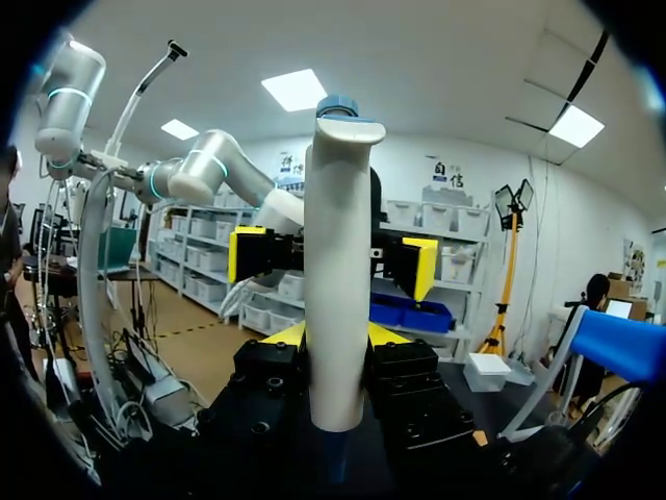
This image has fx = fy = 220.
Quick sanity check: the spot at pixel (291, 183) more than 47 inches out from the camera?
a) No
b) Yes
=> b)
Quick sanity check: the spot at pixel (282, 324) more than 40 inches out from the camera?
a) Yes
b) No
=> a)
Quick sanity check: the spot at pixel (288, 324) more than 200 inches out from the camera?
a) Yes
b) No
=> b)
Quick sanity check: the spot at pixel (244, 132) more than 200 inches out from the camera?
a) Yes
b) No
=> b)
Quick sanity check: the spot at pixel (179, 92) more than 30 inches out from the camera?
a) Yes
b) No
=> a)
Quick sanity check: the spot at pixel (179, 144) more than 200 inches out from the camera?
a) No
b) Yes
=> a)
